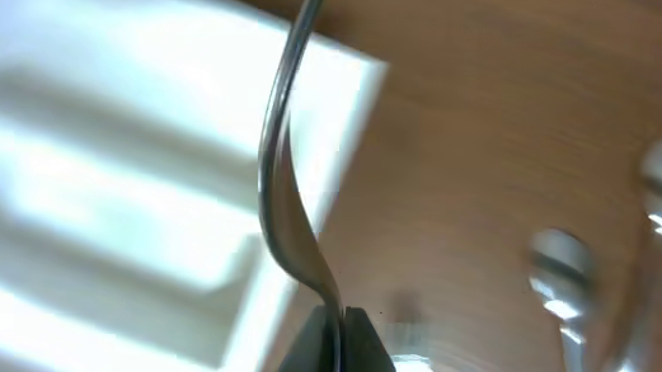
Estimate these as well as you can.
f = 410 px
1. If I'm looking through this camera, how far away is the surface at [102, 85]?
It's roughly 30.6 centimetres from the lens.
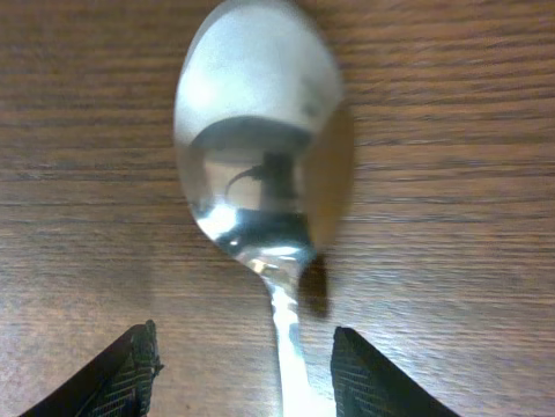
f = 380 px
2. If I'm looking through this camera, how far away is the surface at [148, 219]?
It's roughly 10.4 centimetres from the lens.
